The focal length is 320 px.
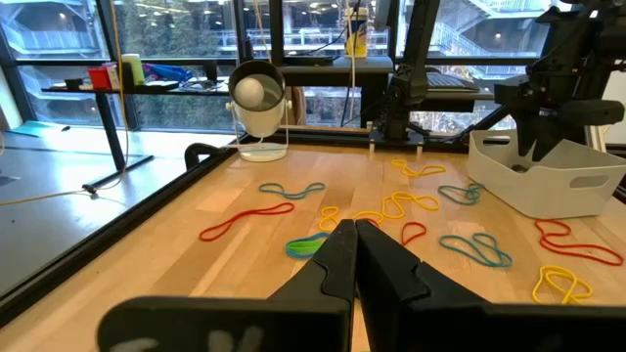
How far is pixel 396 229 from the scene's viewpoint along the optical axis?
43.5 cm

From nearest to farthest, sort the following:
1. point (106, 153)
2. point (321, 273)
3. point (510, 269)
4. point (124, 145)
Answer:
point (321, 273) → point (510, 269) → point (124, 145) → point (106, 153)

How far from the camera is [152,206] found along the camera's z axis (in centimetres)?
47.9

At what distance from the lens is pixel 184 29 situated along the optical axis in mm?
3206

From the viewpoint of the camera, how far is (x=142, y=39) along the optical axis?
3.350 metres

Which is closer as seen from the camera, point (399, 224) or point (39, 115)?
point (399, 224)

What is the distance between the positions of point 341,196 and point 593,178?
0.346 meters

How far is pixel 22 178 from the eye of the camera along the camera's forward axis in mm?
2865

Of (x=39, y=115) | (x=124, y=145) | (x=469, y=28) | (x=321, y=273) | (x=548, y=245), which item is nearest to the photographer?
(x=321, y=273)

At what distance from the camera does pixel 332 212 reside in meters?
0.477

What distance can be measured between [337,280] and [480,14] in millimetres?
3236

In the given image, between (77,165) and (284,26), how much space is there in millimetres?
3074

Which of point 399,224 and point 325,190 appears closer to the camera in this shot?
point 399,224

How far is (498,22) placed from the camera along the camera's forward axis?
262.4cm

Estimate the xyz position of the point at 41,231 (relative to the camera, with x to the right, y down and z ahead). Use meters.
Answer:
(-1.782, 0.336, 2.036)

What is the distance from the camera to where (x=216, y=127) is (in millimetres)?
3518

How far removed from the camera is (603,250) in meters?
0.383

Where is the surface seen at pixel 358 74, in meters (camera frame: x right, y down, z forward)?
(0.145, -0.358, 1.082)

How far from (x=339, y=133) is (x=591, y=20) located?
0.505 meters

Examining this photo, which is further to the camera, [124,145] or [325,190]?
[124,145]

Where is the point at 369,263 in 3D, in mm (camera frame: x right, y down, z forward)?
(14, 22, 83)

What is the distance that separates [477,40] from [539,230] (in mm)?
2826

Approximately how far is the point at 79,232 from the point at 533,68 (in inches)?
97.35
